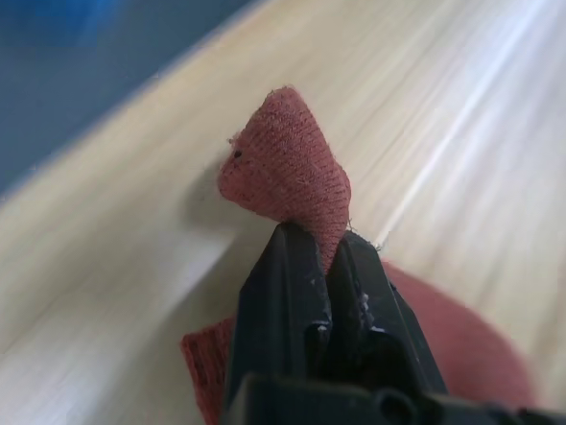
> Of the point at (253, 290) and the point at (192, 109), which has the smaller depth? Return JSON.
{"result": "point at (253, 290)"}
> What is the distance between the point at (291, 37) and the point at (192, 109), measured point to point? Give it in cm. Return JSON.
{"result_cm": 6.5}
> Which object has the greater depth, the point at (173, 141) or the point at (383, 100)? Return JSON.
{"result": "point at (383, 100)"}
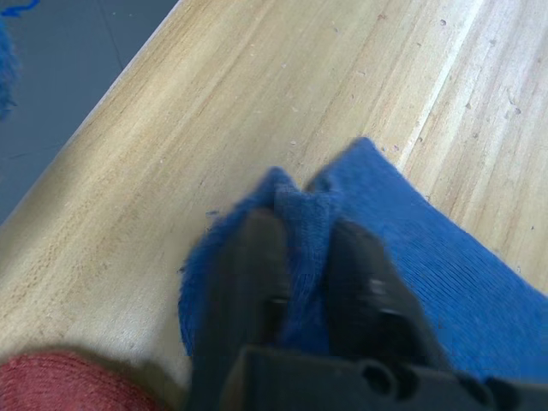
> Of the point at (360, 227) and the point at (437, 16), which has the smaller depth? Return JSON.
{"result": "point at (360, 227)"}
> What is the distance between the point at (189, 200) and the point at (246, 144), measured point to point? Give it in cm. Return JSON.
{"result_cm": 2.9}
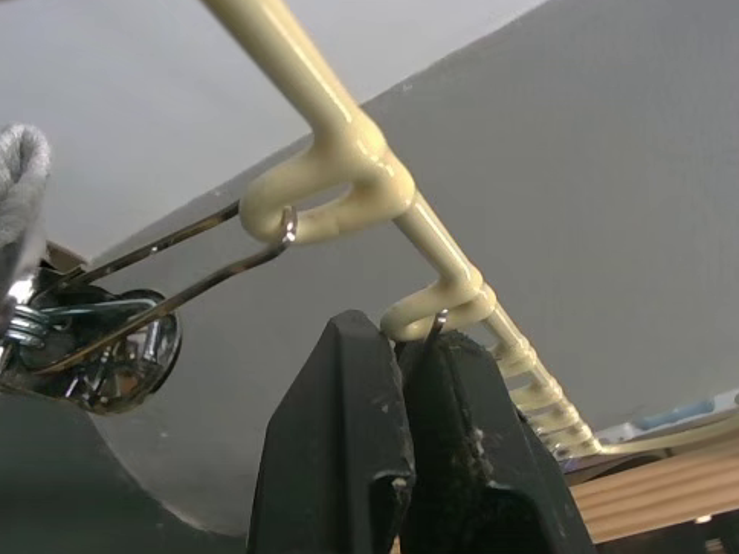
> What is the distance between the point at (726, 305) and the point at (496, 486), measured point to point? Give it in cm. Return JSON.
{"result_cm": 56.2}
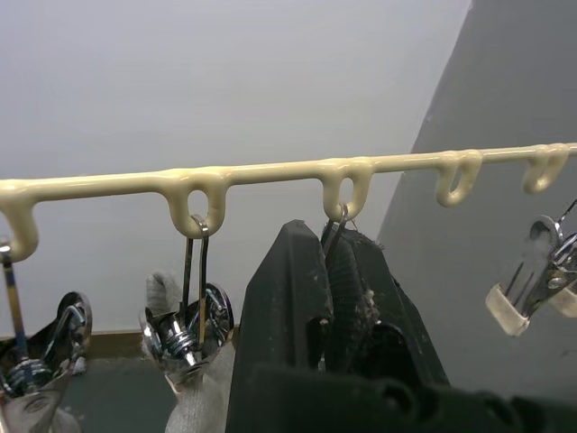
> What is the distance between the point at (475, 161) and the point at (334, 271), measured point to point? Give it in cm. Return JSON.
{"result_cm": 7.5}
